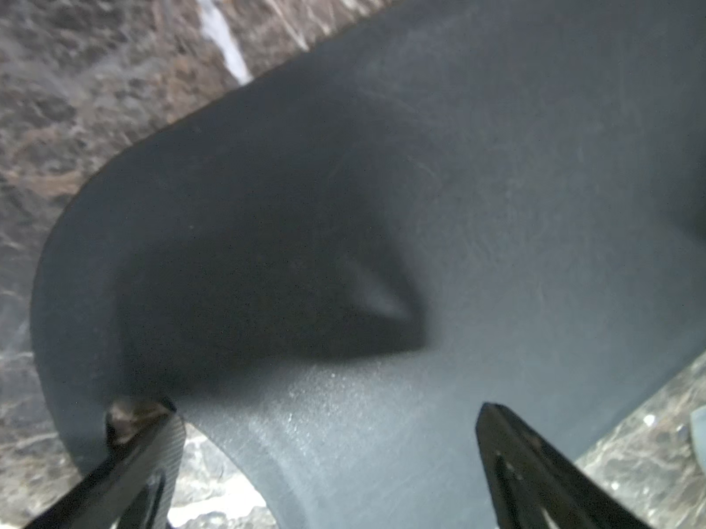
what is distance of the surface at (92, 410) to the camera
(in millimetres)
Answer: about 81 mm
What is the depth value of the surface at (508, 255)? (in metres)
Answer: about 0.122 m
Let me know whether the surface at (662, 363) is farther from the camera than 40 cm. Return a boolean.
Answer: false
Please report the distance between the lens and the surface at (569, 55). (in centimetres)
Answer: about 11.4 cm
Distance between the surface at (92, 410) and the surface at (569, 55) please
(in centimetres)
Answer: about 19.3 cm
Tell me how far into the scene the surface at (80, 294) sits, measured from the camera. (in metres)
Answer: about 0.075 m
